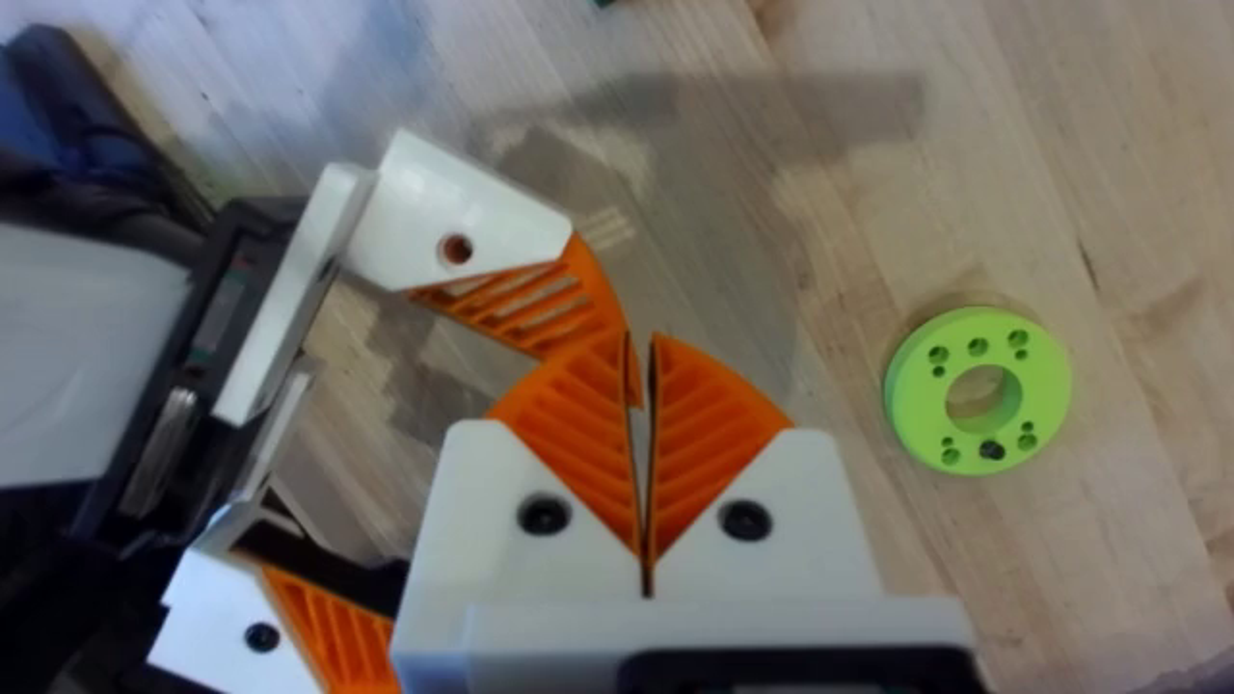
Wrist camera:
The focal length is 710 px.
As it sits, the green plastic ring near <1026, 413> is 21 mm tall.
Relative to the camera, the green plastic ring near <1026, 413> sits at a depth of 355 mm.
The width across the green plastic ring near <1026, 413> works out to 90 mm.
